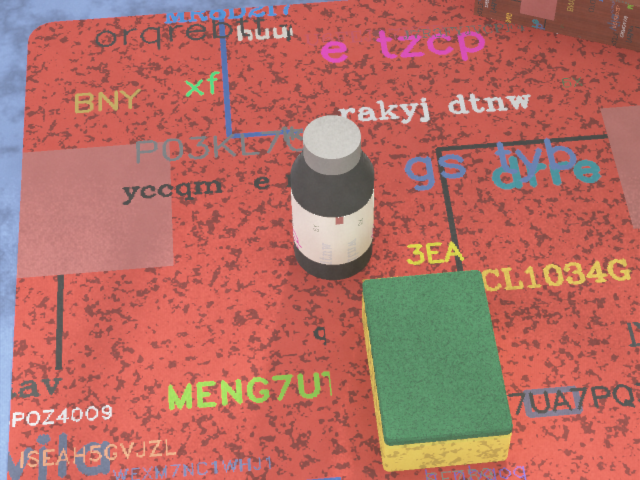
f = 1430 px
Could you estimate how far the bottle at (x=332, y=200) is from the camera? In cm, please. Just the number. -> 75.0
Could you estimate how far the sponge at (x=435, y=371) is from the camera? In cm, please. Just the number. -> 72.8
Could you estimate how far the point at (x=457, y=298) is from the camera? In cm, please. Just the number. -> 75.5
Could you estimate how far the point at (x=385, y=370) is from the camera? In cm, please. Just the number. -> 72.9
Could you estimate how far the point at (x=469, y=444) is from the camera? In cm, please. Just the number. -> 71.5
